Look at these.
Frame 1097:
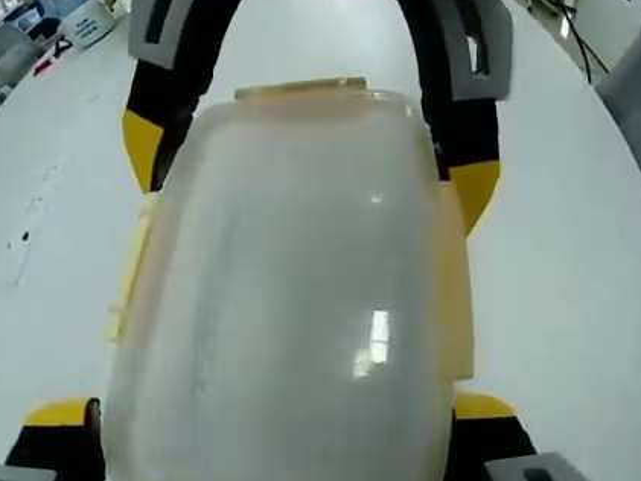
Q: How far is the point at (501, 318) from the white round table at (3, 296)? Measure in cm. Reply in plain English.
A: ~40.4 centimeters
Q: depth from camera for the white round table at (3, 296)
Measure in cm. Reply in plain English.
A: 19.4 centimeters or so.
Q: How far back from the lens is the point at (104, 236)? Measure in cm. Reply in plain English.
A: 20.5 centimeters.
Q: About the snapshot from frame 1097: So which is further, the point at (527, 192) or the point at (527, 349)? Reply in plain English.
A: The point at (527, 192) is further away.
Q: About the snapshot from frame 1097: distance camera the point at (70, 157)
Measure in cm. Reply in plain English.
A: It's about 26.3 centimeters away.
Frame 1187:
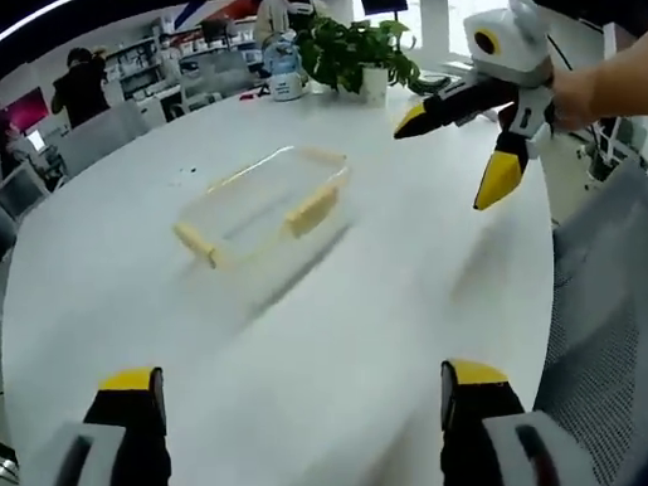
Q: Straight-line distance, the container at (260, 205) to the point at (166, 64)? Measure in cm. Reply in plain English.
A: Approximately 489.3 centimeters.
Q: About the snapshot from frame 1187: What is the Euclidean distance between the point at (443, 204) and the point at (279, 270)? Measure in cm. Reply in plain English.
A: Looks like 22.9 centimeters.
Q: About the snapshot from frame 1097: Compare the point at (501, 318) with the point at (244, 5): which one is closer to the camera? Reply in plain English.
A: It's the point at (501, 318).
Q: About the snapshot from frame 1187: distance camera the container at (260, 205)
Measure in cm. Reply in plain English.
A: The camera is 34.9 centimeters from the container at (260, 205).
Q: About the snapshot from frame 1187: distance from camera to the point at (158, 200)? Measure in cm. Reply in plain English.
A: The point at (158, 200) sits about 39.2 centimeters away.
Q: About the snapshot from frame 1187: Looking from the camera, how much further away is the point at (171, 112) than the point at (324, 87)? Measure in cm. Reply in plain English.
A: The point at (171, 112) is 142.3 centimeters farther back.
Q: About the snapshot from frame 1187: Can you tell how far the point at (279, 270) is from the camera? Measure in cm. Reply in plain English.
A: It's about 26.4 centimeters away.
